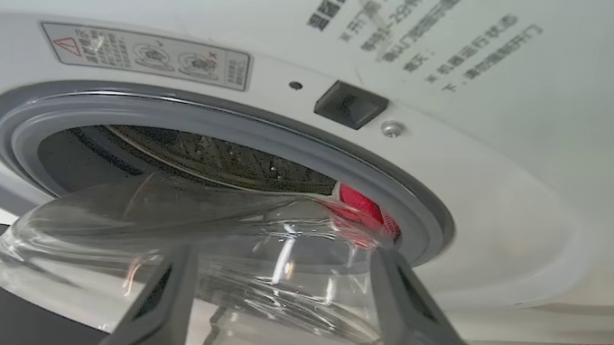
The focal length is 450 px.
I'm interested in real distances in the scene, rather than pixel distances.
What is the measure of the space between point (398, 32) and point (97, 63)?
0.129 m

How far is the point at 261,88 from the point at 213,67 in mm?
20

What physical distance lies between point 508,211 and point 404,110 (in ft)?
0.344

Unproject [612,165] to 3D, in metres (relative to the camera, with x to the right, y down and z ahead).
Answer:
(0.095, -0.002, 0.144)

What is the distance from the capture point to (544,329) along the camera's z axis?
1.379 feet

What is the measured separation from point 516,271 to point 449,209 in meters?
0.106

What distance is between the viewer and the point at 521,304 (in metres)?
0.348

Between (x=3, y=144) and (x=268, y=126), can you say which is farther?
(x=3, y=144)

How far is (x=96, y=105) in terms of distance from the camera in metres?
0.206

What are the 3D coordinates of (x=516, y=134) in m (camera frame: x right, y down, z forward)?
(0.062, -0.011, 0.138)

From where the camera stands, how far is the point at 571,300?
31.1 cm

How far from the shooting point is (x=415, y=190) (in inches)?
9.36

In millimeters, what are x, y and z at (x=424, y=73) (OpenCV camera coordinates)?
(31, -26, 119)

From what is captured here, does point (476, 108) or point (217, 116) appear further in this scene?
point (217, 116)

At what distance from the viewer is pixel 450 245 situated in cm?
30.9

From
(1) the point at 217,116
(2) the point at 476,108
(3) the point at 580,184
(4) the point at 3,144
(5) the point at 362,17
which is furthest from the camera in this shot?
(4) the point at 3,144

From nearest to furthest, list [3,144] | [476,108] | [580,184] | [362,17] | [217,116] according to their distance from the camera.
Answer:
[362,17] < [476,108] < [580,184] < [217,116] < [3,144]

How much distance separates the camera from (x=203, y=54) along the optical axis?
0.161 m

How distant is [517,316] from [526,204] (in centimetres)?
22.3

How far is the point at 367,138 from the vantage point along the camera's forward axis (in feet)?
0.647

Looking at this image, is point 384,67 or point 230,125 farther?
point 230,125

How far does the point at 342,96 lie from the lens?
16.8 centimetres

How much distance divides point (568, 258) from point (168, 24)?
24.1 cm
